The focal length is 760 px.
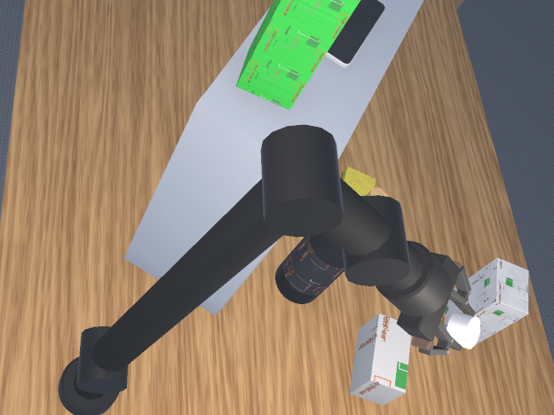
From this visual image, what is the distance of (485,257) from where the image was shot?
1.560m

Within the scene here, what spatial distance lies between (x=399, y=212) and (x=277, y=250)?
0.612 meters

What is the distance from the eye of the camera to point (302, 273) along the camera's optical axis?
1266mm

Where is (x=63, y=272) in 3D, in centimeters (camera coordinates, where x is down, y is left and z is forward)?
(10.5, 34.4, 120.7)

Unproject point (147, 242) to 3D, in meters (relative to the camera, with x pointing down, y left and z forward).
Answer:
(0.056, 0.205, 1.191)

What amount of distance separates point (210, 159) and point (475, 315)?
62.3cm

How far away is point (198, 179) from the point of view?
1.018 m

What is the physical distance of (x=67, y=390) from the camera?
108.5cm

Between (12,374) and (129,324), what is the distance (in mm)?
319

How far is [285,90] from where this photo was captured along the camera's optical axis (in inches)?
36.70

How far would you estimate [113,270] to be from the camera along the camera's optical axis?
124.1cm

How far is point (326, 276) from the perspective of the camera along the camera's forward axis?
1246 millimetres

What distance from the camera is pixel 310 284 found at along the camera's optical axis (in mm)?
1276
